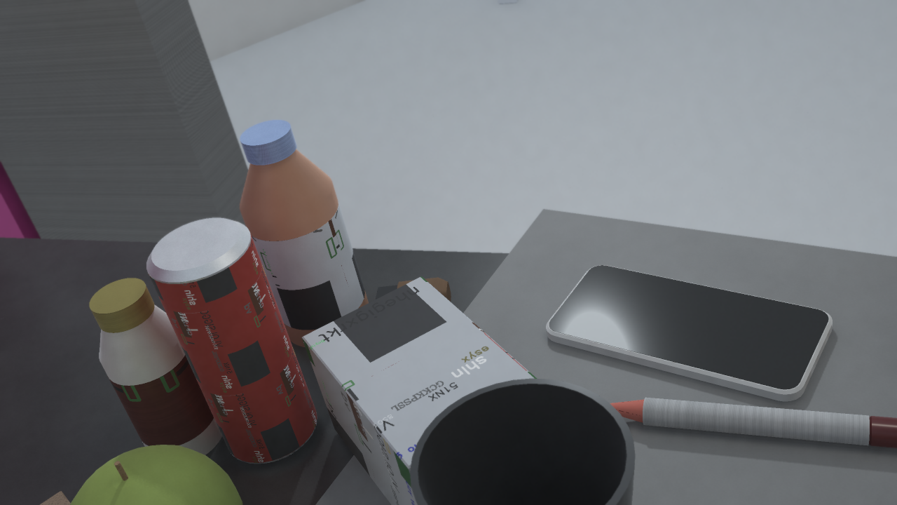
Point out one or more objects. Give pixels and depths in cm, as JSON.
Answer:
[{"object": "bottle", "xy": [151, 369], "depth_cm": 49.8}, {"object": "phone", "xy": [694, 331], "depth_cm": 53.2}]

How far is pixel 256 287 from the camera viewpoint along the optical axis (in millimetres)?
472

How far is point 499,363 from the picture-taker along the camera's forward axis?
0.45 m

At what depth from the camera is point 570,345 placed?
551 mm

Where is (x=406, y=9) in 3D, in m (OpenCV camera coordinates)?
(-0.158, -0.921, 3.591)

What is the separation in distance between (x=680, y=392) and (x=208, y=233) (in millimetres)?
261

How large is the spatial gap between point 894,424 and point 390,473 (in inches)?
9.36

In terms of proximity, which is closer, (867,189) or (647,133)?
(867,189)

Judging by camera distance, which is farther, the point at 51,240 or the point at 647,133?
the point at 647,133

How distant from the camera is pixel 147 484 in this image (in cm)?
42.1

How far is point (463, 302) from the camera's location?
0.61 meters

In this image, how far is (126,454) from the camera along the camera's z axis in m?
0.44

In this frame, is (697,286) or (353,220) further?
(353,220)

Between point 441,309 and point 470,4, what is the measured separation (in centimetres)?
316.1

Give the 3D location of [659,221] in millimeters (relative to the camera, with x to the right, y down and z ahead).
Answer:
(478, -71, 2147)

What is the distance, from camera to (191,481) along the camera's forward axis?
428 millimetres

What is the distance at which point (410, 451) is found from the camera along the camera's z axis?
412 mm

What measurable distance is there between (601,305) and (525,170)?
189.8 centimetres
